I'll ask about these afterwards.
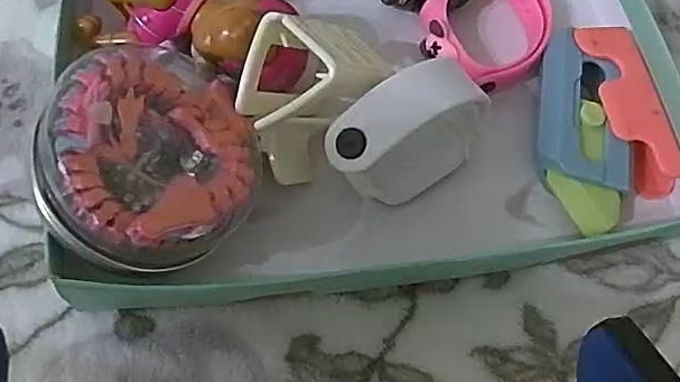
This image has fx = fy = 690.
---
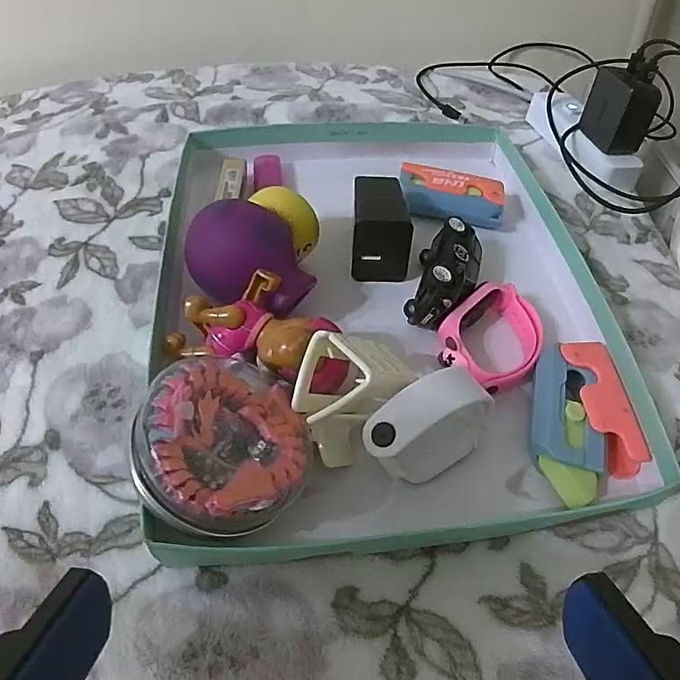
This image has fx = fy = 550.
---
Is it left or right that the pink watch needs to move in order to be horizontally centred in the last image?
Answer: Left.
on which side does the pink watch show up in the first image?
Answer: Right.
